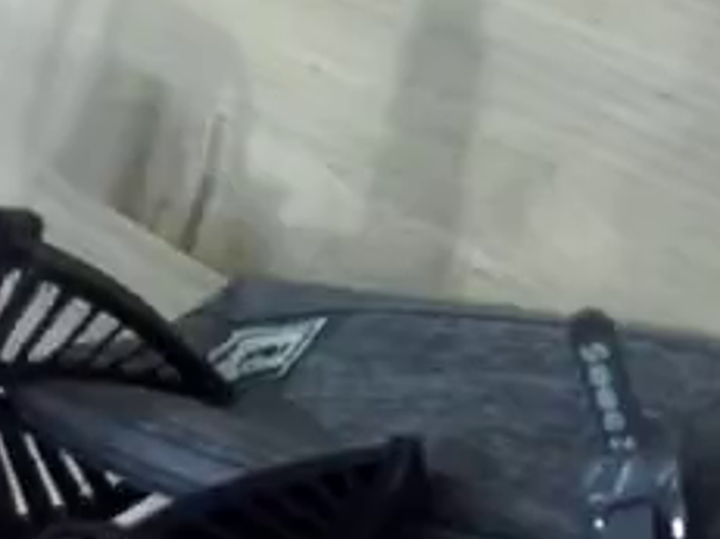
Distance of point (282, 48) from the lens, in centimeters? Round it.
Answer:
about 37 cm
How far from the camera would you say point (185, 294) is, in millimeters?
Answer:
about 387 mm
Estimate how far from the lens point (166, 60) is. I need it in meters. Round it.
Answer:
about 0.40 m
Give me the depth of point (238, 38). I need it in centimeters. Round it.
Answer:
about 38 cm
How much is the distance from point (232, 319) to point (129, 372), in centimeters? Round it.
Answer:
about 5 cm
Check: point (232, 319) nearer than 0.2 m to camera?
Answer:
no
